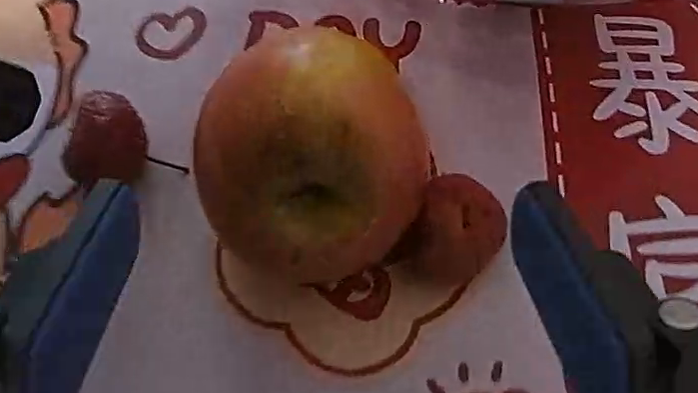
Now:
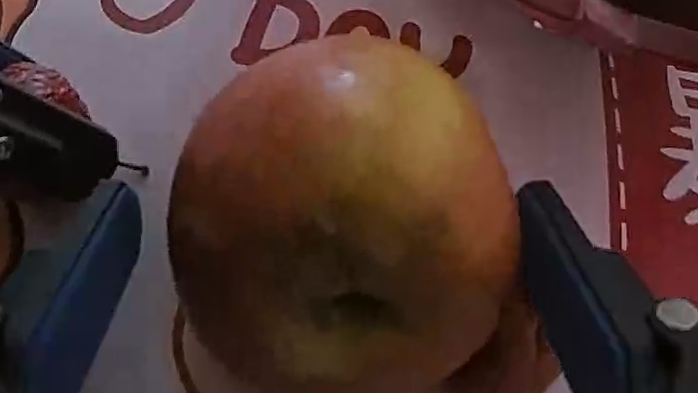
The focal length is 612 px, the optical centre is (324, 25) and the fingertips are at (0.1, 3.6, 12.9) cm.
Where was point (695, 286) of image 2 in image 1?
[629, 189]
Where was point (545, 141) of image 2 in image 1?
[487, 93]
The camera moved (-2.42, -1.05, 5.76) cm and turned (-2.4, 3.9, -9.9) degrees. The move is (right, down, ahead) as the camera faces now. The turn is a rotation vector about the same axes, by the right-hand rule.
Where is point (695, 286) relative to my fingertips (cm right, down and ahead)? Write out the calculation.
In image 1: (629, 189)
Lens distortion: too large to triangulate
Depth by eye: about 14.0 cm
Right of the camera: about 10.6 cm
Down from the camera: about 7.5 cm
From the fingertips = (right, down, depth) - fingertips = (10.6, 7.5, 14.0) - (0.1, 3.6, 12.9) = (10.5, 3.9, 1.1) cm
Between the fingers? no
